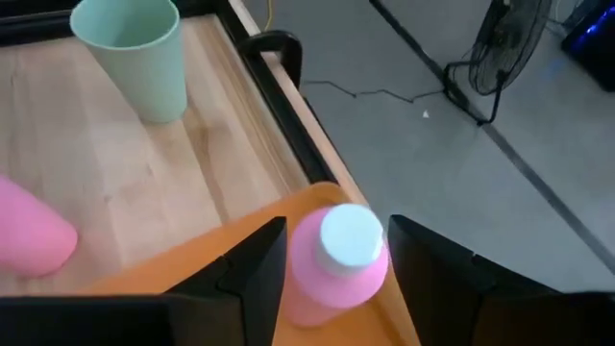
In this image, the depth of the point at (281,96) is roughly 35.8 cm.
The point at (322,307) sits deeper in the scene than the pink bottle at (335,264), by 2.4 cm.
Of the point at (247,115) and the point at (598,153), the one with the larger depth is the point at (598,153).
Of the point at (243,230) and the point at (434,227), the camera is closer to the point at (243,230).
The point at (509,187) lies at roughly 143.8 cm from the camera.
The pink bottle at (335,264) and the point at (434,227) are 127.1 cm apart.
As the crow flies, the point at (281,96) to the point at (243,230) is 18.5 cm.
